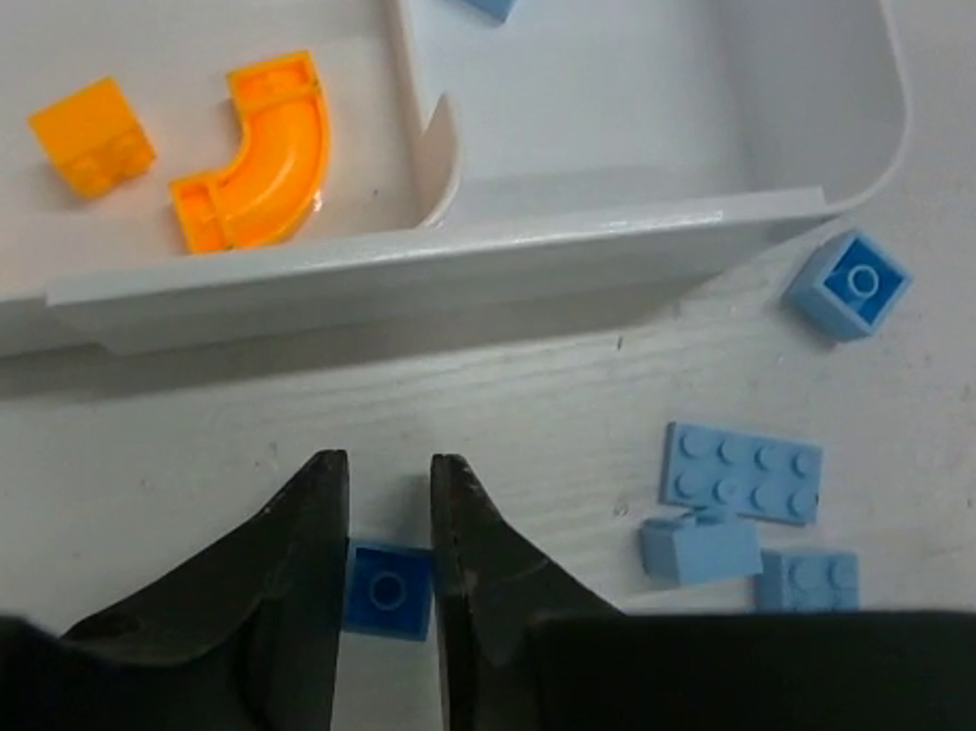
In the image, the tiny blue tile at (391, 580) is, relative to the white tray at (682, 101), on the left.
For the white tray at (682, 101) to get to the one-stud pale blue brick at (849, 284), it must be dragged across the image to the right.
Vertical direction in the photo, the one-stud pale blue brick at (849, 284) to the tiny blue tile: down.
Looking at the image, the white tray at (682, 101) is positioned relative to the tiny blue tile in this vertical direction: up.
